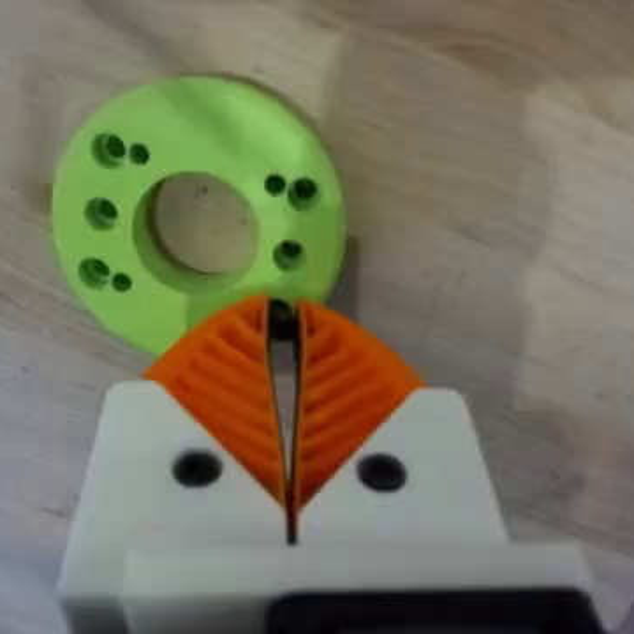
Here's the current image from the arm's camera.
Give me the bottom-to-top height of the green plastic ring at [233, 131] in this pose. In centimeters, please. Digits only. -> 2.1
